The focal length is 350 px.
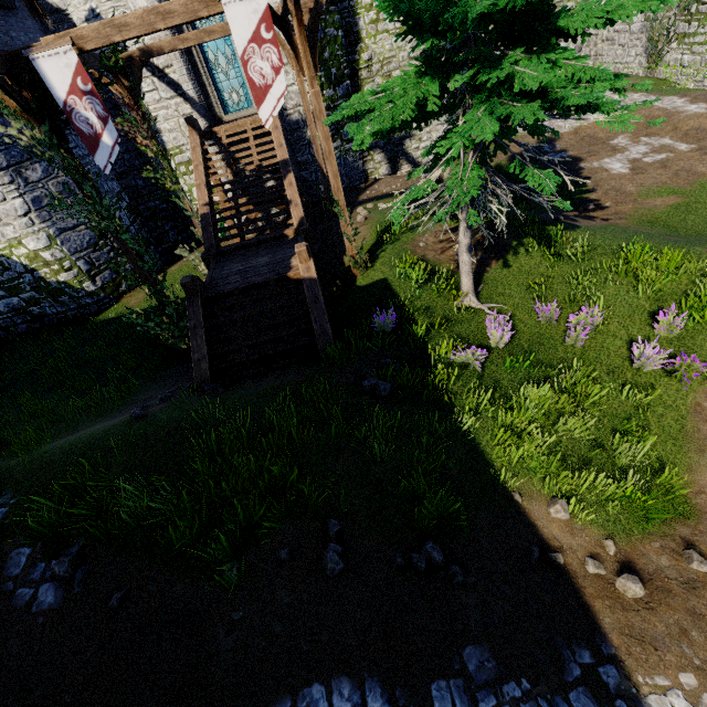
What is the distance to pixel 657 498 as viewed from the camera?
217 inches

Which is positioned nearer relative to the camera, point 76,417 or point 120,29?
point 120,29

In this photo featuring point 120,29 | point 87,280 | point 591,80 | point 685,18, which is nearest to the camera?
point 591,80

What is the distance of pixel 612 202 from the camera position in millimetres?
12992

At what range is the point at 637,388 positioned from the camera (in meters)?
6.90

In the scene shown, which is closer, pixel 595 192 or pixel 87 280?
pixel 595 192

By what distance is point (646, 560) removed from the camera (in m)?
4.96

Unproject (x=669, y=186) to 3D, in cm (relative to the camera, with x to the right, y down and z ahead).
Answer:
(1169, -618, 1305)

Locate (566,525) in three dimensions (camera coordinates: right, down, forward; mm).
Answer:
(3165, 2557, 5262)

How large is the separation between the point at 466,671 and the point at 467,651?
182 mm

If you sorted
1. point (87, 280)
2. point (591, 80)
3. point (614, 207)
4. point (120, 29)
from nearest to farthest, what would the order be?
point (591, 80) < point (120, 29) < point (614, 207) < point (87, 280)

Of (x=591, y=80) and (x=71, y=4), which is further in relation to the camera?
(x=71, y=4)

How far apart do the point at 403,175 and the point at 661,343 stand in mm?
14607

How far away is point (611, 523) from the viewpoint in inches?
209

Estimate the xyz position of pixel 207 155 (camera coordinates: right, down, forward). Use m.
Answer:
(-5.36, -7.26, 12.94)

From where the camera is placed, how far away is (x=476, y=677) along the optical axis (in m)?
3.96

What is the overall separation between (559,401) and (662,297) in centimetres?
405

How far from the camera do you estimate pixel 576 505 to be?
17.8 feet

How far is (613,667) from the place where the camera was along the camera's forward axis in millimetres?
4164

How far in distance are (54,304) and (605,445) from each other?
66.8ft

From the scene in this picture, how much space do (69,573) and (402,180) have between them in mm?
18200

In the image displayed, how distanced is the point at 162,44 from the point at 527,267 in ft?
44.3

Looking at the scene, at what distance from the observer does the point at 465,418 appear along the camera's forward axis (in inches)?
249
